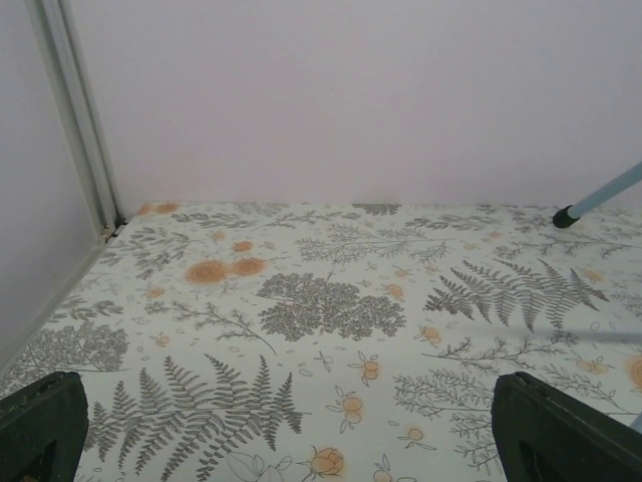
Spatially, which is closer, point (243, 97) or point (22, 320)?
point (22, 320)

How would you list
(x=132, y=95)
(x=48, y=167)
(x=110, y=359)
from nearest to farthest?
1. (x=110, y=359)
2. (x=48, y=167)
3. (x=132, y=95)

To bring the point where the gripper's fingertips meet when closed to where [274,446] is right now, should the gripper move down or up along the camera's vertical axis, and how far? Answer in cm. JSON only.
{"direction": "down", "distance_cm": 9.1}

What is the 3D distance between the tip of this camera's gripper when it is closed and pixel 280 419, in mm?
202

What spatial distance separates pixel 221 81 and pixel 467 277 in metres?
0.326

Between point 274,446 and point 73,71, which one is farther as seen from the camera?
point 73,71

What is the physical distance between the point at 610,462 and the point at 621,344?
13.11 inches

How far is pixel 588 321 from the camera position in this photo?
36.3 cm

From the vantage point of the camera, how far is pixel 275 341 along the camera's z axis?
33.7cm

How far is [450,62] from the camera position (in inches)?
17.88

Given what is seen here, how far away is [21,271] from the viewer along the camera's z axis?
39.6 centimetres

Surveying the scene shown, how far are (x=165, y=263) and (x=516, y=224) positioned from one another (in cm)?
37.9

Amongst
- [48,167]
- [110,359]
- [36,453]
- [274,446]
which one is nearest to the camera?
[36,453]

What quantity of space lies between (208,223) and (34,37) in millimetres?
257

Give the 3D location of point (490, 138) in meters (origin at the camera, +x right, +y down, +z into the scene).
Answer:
(0.185, -0.113, 0.495)

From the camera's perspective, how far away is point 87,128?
0.479 meters

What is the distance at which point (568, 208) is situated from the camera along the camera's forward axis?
474 millimetres

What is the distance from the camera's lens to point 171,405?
28.5 centimetres

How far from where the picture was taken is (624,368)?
32.2 centimetres

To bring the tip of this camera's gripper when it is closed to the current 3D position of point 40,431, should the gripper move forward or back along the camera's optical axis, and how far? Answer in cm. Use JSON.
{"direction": "back", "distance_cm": 2.0}

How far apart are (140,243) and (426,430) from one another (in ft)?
1.120

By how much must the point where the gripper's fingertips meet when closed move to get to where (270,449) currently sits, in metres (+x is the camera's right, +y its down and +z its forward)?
(-0.024, 0.092, 0.165)

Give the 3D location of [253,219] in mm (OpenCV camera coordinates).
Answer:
(-81, -25, 508)

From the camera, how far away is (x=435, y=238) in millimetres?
470

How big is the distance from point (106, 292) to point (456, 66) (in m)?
0.412

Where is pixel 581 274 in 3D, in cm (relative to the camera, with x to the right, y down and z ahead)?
(23.7, 3.1, 41.8)
